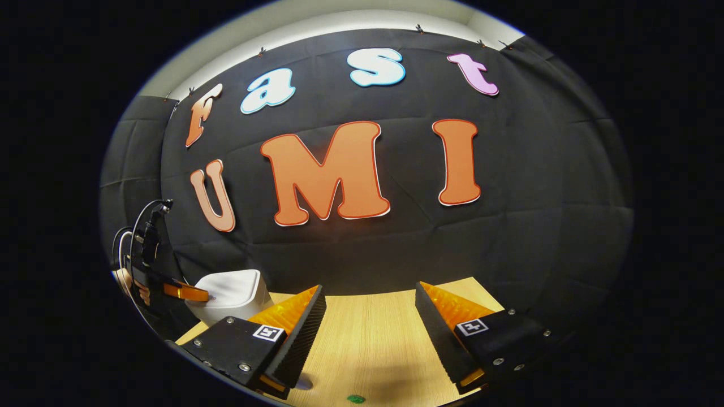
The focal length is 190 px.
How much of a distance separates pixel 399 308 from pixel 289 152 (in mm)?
774

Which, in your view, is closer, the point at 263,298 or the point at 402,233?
the point at 263,298

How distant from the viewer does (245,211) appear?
0.592 meters

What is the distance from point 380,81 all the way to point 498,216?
770 millimetres

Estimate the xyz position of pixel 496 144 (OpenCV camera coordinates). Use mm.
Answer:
(528, -291, 534)

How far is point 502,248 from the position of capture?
2.243ft

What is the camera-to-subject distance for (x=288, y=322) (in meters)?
0.087

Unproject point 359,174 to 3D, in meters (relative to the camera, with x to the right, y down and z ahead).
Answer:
(-0.012, -0.124, 0.565)

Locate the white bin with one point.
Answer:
[229,294]

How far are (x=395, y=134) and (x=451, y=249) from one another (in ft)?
1.773

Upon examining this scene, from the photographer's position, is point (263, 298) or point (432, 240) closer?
point (263, 298)

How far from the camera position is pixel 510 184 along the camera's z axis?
0.582 m

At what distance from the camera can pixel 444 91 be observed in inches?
19.14

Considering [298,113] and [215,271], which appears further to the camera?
[215,271]

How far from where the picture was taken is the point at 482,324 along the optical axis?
0.061 meters

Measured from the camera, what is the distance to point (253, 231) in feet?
2.031

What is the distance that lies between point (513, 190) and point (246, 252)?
3.947ft

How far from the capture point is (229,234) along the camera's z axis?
0.622 m
